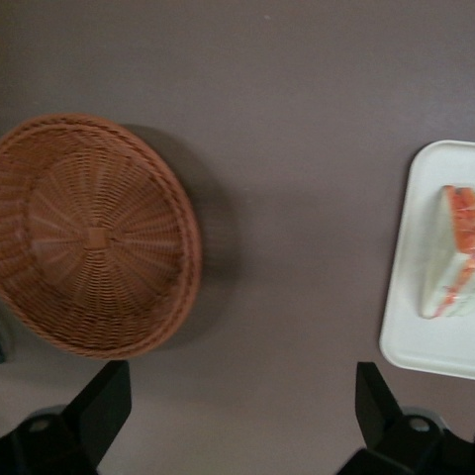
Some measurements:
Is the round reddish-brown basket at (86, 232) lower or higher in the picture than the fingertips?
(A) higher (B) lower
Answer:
(A) higher
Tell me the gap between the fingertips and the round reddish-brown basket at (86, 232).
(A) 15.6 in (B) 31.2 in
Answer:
(A) 15.6 in
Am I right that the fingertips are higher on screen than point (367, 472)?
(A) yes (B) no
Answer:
(A) yes
